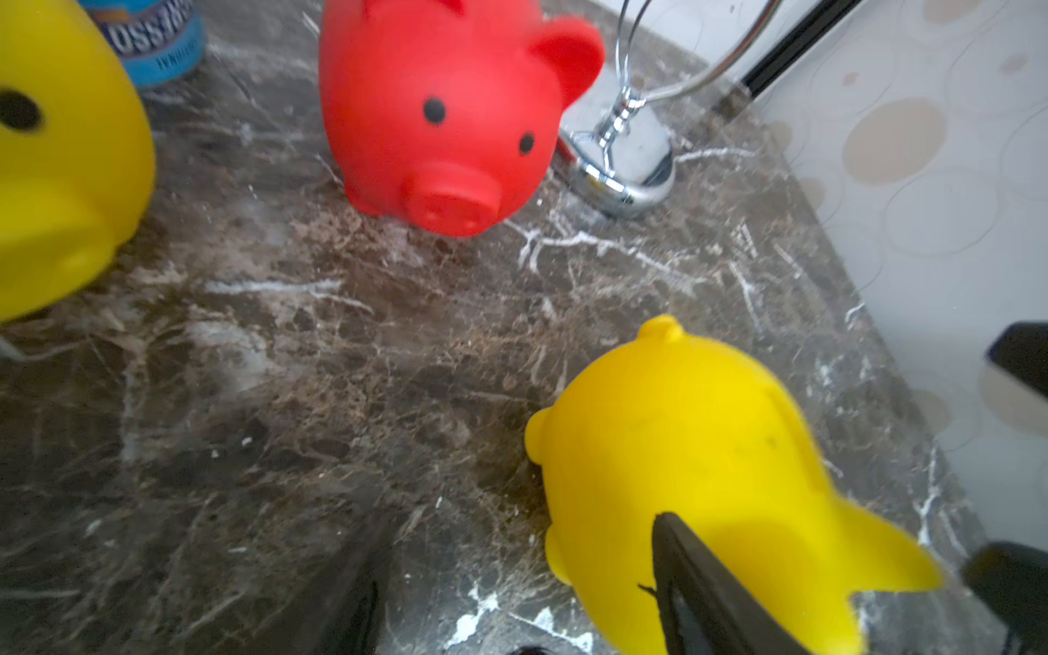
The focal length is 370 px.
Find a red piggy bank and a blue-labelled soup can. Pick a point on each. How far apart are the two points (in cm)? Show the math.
Red piggy bank: pixel (453, 83), depth ≈ 12.0 cm
Blue-labelled soup can: pixel (154, 33), depth ≈ 14.5 cm
Difference in the image plane ≈ 12.8 cm
Depth difference = 14.5 - 12.0 = 2.5 cm
Total distance = √(difference in the image plane² + depth difference²) = √(12.8² + 2.5²) = 13.0 cm
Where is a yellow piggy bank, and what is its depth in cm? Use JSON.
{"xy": [674, 428], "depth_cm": 11.6}
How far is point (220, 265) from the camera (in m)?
0.147
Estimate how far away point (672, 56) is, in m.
0.489
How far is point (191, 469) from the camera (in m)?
0.122
